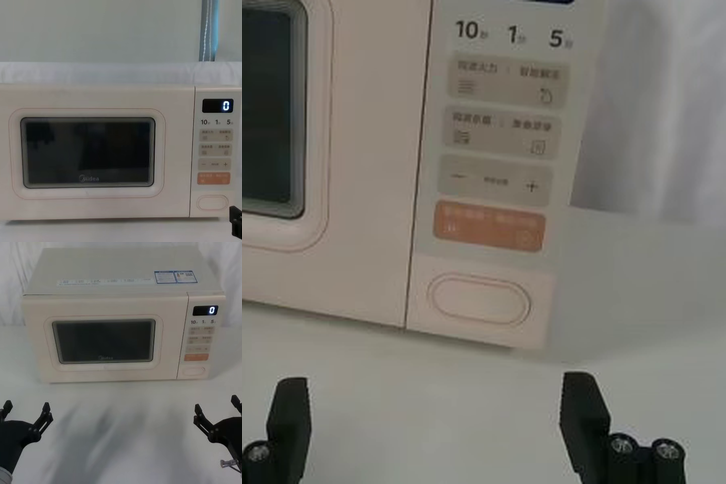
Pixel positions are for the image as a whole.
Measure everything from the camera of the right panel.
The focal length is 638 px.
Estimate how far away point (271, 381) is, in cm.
34.5
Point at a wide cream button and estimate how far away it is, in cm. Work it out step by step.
Position in the image: (481, 300)
Endpoints: (427, 292), (529, 307)
Apparent size = √((529 - 427)² + (307 - 292)²) = 103 px
Real size ≈ 5.8 cm
Distance from the camera = focal length · real size / apparent size = 638 · 5.8 / 103 = 35.9 cm
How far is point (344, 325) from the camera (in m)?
0.395
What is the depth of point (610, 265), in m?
0.495
